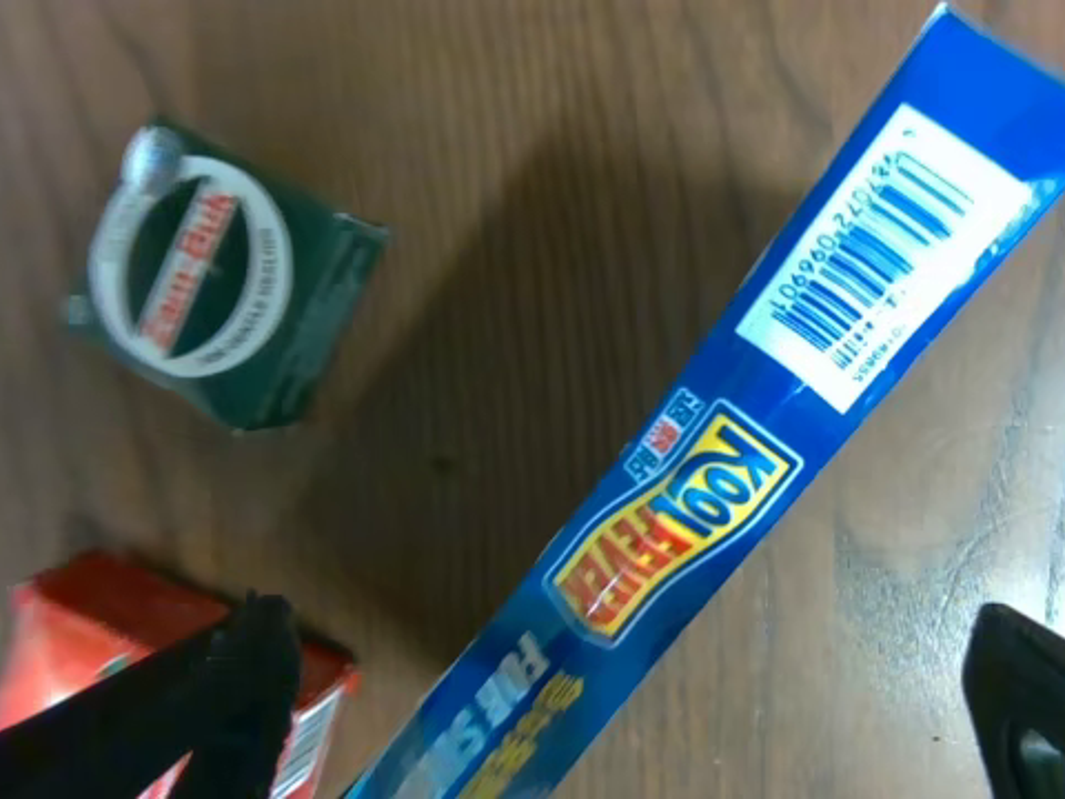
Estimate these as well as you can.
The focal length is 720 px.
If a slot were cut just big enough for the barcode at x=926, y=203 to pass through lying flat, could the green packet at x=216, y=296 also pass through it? no
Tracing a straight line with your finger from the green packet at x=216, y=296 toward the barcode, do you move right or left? right
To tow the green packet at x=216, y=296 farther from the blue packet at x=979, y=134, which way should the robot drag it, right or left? left
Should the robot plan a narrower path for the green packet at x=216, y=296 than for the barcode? no
